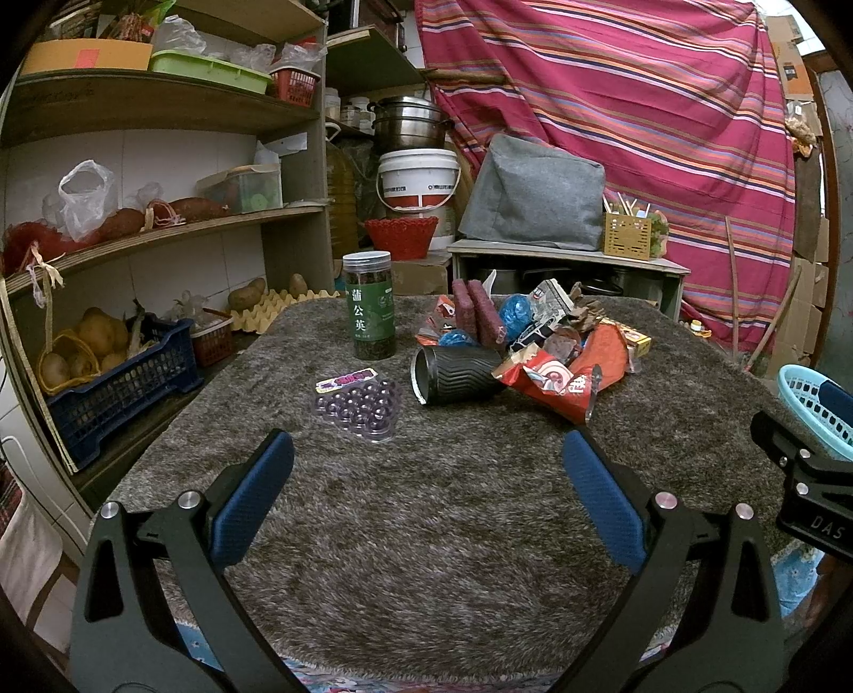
Of the silver lid at (371, 260) and the printed wrapper at (531, 371), the shallower in depth is the printed wrapper.
For the black ribbed paper cup at (445, 373), the width is 50 millimetres.
